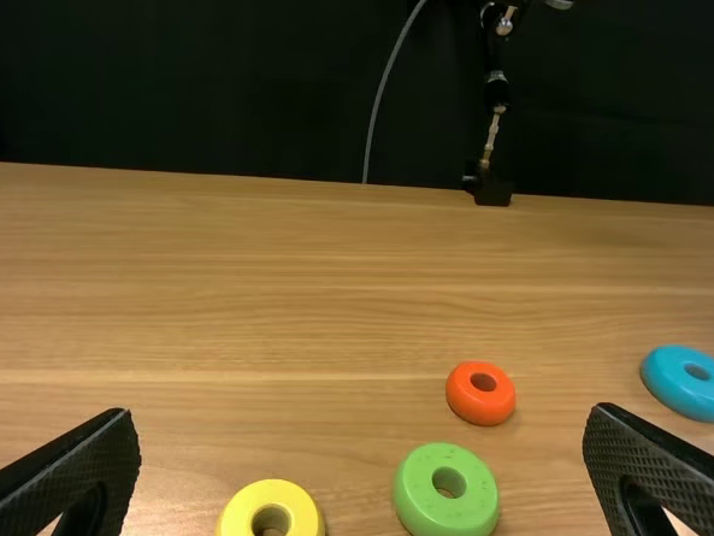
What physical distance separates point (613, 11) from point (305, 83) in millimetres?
434

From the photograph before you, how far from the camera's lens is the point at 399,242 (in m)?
0.49

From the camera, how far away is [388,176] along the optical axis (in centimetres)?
70.9

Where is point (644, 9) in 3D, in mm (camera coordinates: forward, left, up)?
(641, -395, 356)

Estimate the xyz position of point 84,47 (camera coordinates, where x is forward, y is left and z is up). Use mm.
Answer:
(553, 326, 264)

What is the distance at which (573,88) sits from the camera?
686 mm

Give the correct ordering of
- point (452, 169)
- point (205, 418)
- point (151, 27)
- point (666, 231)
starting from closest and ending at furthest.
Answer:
point (205, 418) → point (151, 27) → point (666, 231) → point (452, 169)

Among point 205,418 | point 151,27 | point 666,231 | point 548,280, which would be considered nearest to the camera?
point 205,418

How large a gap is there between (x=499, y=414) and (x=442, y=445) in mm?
52

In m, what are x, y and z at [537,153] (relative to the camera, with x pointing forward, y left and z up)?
(0.731, -0.280, 0.178)

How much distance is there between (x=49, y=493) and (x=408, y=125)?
66.7 cm

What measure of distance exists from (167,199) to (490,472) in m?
0.43

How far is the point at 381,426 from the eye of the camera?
28.1cm

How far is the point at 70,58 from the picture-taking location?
0.56 metres

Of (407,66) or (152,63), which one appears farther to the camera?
(407,66)

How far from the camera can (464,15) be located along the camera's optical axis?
0.61 m

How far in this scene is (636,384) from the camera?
34.0cm

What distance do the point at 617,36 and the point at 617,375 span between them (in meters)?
0.54

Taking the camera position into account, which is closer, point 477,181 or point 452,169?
point 477,181

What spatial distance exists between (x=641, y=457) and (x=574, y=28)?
72.5 centimetres

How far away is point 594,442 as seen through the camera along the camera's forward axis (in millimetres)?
79

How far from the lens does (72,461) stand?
66 millimetres
